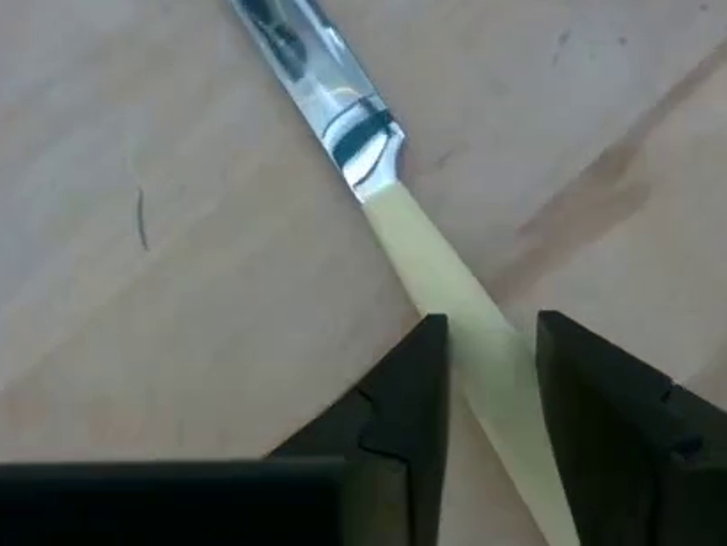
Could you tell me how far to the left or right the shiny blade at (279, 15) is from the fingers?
4.2 centimeters left
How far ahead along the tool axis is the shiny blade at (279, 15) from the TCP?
about 2.8 centimeters
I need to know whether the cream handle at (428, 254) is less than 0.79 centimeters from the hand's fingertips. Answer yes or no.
no
